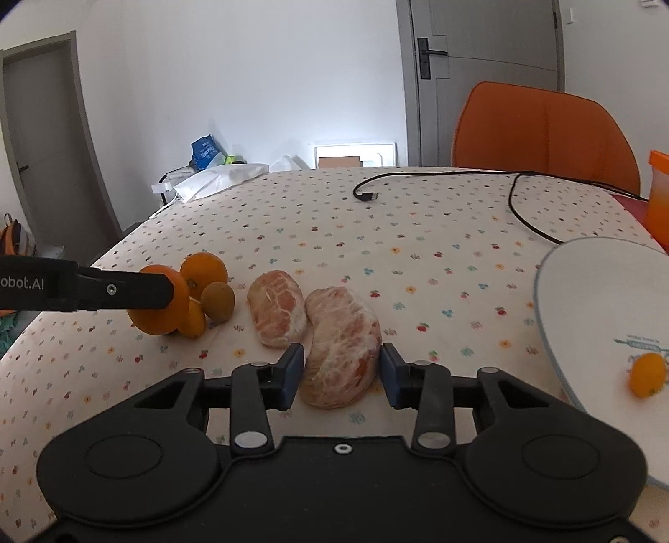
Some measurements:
**Question:** Let me know the depth of pixel x=489, y=79.
[A] 20.5 centimeters
[B] 37.3 centimeters
[C] 67.9 centimeters
[D] 123.5 centimeters
**Answer:** D

**Question:** Let me know the depth of pixel x=526, y=318.
[A] 11.6 centimeters
[B] 7.4 centimeters
[C] 18.2 centimeters
**Answer:** C

**Question:** Let me know the depth of pixel x=563, y=73.
[A] 106.2 centimeters
[B] 71.5 centimeters
**Answer:** A

**Question:** Let me know the depth of pixel x=585, y=214.
[A] 20.4 centimeters
[B] 30.0 centimeters
[C] 9.4 centimeters
[D] 13.8 centimeters
**Answer:** B

**Question:** Let me know the depth of pixel x=566, y=206.
[A] 57.4 centimeters
[B] 17.8 centimeters
[C] 32.0 centimeters
**Answer:** C

